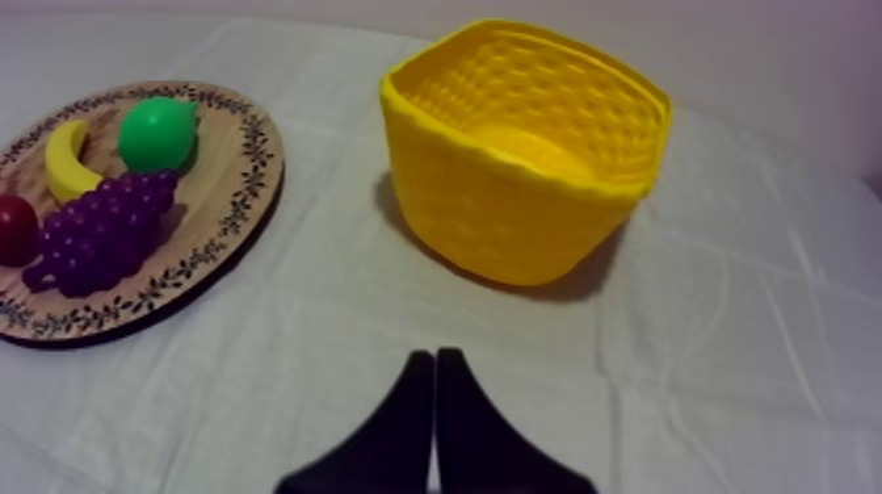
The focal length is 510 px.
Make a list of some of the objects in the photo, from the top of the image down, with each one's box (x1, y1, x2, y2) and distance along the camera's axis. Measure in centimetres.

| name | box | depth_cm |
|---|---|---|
| yellow basket | [381, 20, 671, 285] | 46.0 |
| round wooden tray | [0, 81, 284, 343] | 36.0 |
| green toy fruit | [118, 97, 197, 172] | 33.1 |
| yellow banana | [45, 120, 102, 204] | 29.8 |
| purple grape bunch | [22, 171, 178, 297] | 25.8 |

